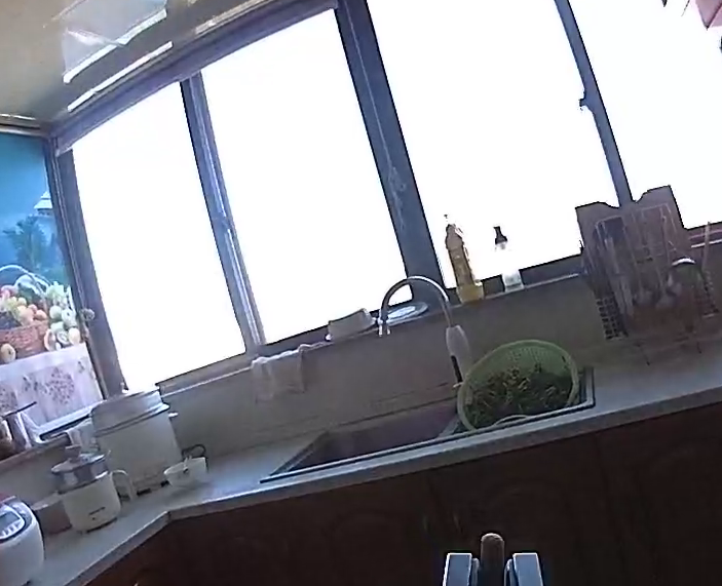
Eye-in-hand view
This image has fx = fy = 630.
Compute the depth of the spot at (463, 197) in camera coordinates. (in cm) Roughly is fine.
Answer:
182 centimetres
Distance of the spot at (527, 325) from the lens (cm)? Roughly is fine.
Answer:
163 centimetres
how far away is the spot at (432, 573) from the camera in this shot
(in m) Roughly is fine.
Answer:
1.21 metres
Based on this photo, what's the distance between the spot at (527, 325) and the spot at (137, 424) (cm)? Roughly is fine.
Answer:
108 centimetres
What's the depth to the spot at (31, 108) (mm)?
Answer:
1949 millimetres
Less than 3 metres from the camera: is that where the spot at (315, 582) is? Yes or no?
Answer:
yes
